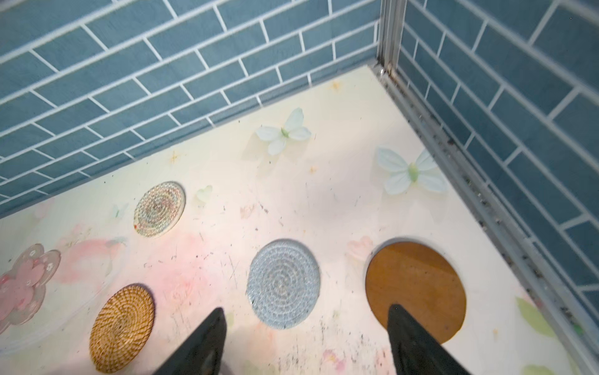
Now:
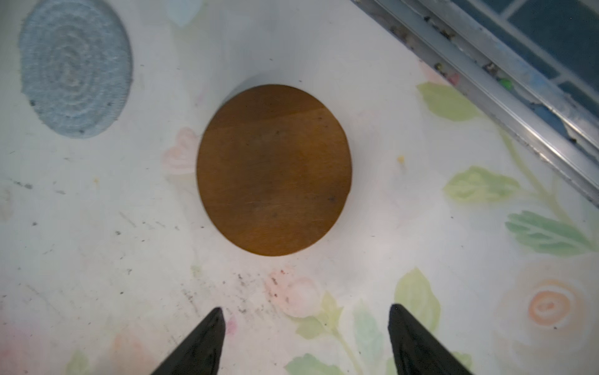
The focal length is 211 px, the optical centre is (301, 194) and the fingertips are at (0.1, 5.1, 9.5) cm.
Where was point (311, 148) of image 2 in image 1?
[443, 292]
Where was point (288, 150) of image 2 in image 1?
[428, 285]
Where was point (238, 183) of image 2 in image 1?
[391, 283]
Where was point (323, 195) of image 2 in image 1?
[441, 321]
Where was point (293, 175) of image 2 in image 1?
[427, 300]
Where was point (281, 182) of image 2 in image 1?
[417, 299]
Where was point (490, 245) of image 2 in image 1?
out of view
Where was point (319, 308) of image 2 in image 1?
out of view
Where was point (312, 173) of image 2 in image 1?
[438, 305]
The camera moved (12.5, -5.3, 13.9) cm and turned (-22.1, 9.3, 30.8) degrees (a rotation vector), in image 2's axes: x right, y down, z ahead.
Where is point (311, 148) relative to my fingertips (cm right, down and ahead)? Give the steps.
In image 1: (443, 292)
Lens distortion: small
With the camera's turn undone = (443, 292) rotated by (22.1, -9.3, -30.8) degrees = (401, 138)
Disparity in x = 401 - 311 = 90 px
Pixels from centre = 401 - 301 = 100 px
Depth = (focal length · move right - pixels from centre · move ahead) / disparity = (211 · 12.5 - 100 · 13.9) / 90 = (2637.5 - 1390) / 90 = 1247.5 / 90 = 13.9 cm
Right of the camera ≈ 0.6 cm
Down from the camera ≈ -2.8 cm
Offset = (right, down, depth) - fingertips = (0.6, -2.8, 13.9) - (0.1, 5.1, 9.5) = (0.5, -7.9, 4.4) cm
Between the fingers? no
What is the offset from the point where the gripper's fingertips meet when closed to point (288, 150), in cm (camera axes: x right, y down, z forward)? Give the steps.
In image 1: (428, 285)
Lens distortion: small
With the camera's turn undone = (428, 285) rotated by (22.1, -9.3, -30.8) degrees = (388, 139)
Disparity in x = 388 - 288 = 100 px
Pixels from centre = 388 - 301 = 87 px
Depth = (focal length · move right - pixels from centre · move ahead) / disparity = (211 · 12.5 - 87 · 13.9) / 100 = (2637.5 - 1209.3) / 100 = 1428.2 / 100 = 14.3 cm
Right of the camera ≈ -0.9 cm
Down from the camera ≈ -2.8 cm
Offset = (right, down, depth) - fingertips = (-0.9, -2.8, 14.3) - (0.1, 5.1, 9.5) = (-1.0, -7.9, 4.8) cm
Between the fingers? no
